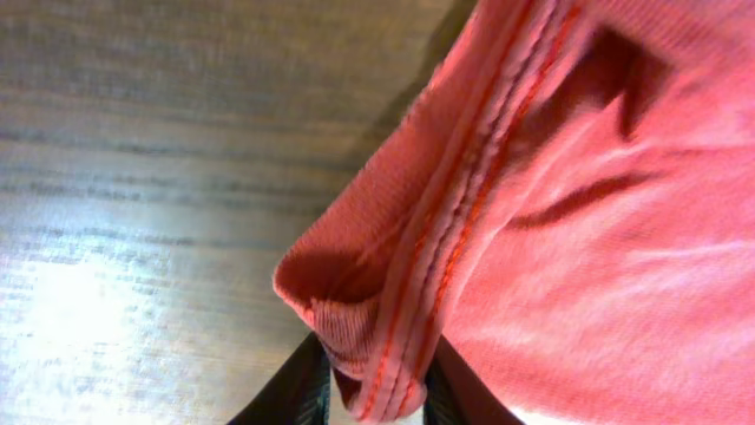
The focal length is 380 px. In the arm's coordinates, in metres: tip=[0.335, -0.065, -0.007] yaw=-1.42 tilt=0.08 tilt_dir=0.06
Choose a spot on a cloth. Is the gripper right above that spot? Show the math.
Cloth: pixel (536, 231)
Going straight down, the gripper lands at: (372, 347)
Error right in the image ≈ 0.035 m
Error up in the image ≈ 0.032 m
Image right, in the arm's axes = (cos(yaw), sin(yaw)) = (cos(-1.42), sin(-1.42)) = (0.150, -0.989)
Image up, in the arm's axes = (-sin(yaw), cos(yaw)) = (0.989, 0.150)
Move = error right × image right + error up × image up = 0.035 × (0.150, -0.989) + 0.032 × (0.989, 0.150) = (0.037, -0.030) m
Target = tip + move = (0.335, -0.065) + (0.037, -0.030) = (0.372, -0.095) m
Length of the move = √(0.037² + (-0.030)²) = 0.048 m
Lined up (within 0.02 m)? 0.048 ≥ 0.02, so no
